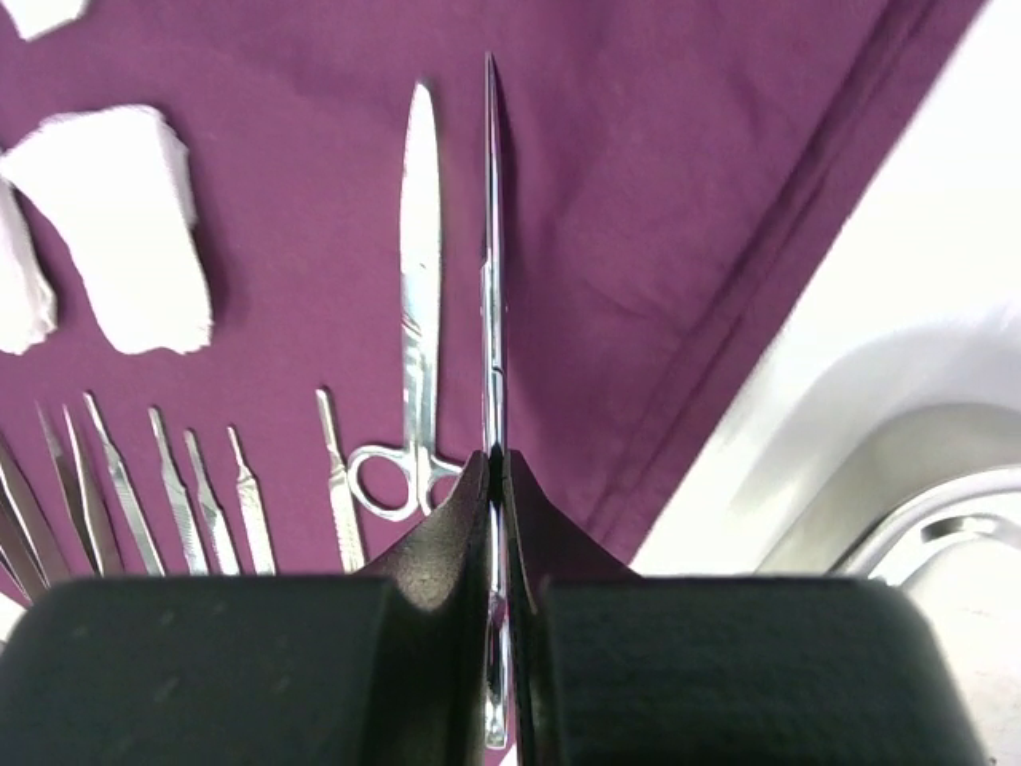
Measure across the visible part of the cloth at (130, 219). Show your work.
Real size ≈ 7.5 cm
Endpoints: (63, 116), (208, 338)
Size in the image = √((208 − 63)² + (338 − 116)²) = 265 px
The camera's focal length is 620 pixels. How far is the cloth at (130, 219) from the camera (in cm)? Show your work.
Distance from the camera = focal length × real size / size in the image = 620 × 7.5 / 265 = 17.5 cm
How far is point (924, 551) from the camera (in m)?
0.151
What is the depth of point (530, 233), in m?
0.155
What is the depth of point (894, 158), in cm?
12.5
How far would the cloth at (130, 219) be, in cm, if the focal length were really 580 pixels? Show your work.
Distance from the camera = focal length × real size / size in the image = 580 × 7.5 / 265 = 16.4 cm
